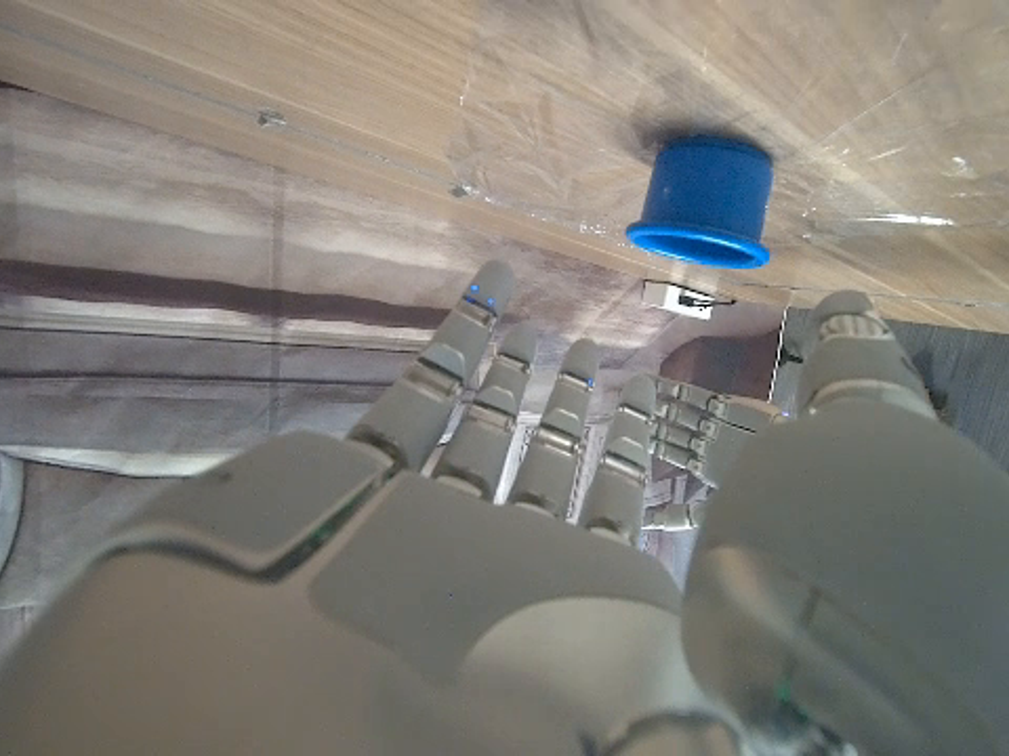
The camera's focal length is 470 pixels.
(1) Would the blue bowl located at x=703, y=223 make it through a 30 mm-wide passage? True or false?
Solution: false
